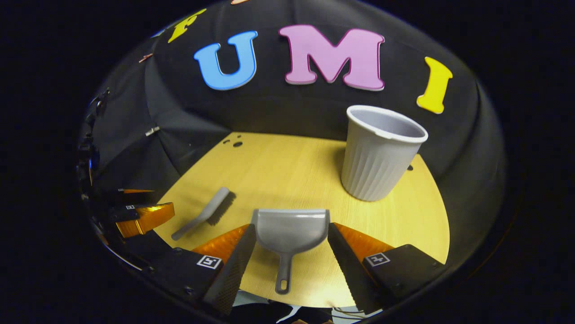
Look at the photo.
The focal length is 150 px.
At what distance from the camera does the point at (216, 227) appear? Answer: About 14 inches
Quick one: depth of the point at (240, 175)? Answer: About 21 inches
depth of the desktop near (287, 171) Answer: About 21 inches
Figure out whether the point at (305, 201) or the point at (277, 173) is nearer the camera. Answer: The point at (305, 201)
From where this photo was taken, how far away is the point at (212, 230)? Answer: About 14 inches
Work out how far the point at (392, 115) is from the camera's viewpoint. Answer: About 14 inches
